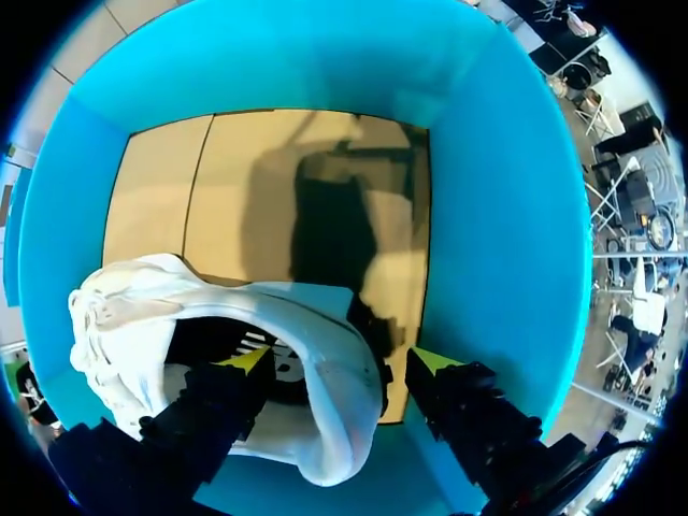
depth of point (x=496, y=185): 4 in
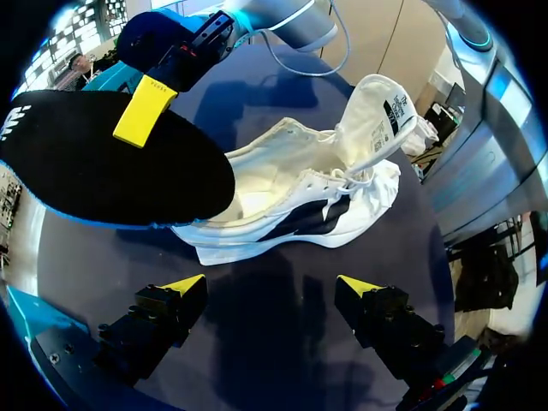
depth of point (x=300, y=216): 6 in
